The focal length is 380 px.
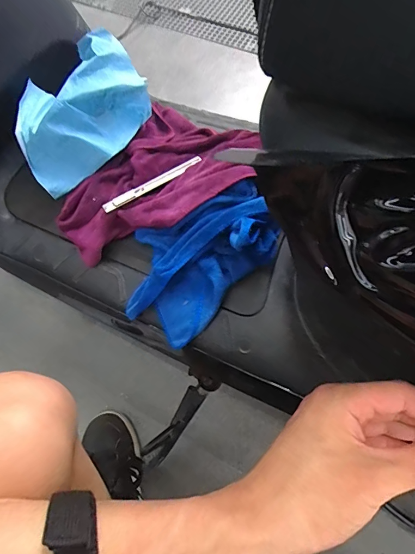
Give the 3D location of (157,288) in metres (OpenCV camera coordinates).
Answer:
(-0.057, 0.013, 0.436)

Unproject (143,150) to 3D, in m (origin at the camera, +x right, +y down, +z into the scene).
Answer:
(-0.083, -0.164, 0.496)

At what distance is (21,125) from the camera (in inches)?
20.36

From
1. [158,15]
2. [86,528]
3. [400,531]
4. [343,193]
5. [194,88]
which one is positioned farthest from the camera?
[158,15]

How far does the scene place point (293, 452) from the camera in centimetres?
22.7

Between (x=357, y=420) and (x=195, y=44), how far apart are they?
4.425 ft

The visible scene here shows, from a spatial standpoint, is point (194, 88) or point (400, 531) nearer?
point (400, 531)

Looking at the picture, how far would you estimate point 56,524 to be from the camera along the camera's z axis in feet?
0.64

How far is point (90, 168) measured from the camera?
0.51 m

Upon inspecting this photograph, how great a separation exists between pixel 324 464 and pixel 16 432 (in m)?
0.19

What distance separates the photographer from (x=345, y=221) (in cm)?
17.8

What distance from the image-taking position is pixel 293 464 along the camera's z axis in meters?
0.22

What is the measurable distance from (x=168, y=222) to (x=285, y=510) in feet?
1.05

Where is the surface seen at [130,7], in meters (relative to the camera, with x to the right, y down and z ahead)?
(-0.267, -0.939, 1.338)

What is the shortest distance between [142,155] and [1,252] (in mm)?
243

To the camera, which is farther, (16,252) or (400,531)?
(400,531)

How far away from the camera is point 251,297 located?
0.43 m

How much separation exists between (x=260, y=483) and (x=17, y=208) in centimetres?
51.3

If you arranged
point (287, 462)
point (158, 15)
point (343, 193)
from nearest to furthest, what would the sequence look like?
point (343, 193)
point (287, 462)
point (158, 15)

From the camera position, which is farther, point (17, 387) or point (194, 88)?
point (194, 88)

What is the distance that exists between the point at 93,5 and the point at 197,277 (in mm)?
1407

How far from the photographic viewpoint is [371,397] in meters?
0.23

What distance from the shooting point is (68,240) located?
50.9 cm
